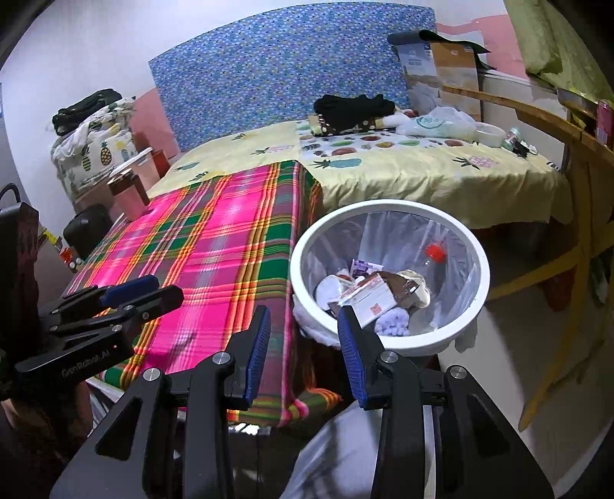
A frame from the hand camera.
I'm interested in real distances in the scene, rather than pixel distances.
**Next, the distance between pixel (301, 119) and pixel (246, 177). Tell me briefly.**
Best guess: 1050 mm.

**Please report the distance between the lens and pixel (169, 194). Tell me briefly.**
609 mm from the camera.

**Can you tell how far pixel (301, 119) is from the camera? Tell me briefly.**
The depth is 1337 mm.

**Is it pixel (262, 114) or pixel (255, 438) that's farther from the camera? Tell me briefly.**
I'd go with pixel (262, 114).

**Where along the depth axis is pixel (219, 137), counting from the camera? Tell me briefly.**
About 1419 mm from the camera.

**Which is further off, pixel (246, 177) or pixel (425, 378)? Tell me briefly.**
Pixel (246, 177), it's more distant.

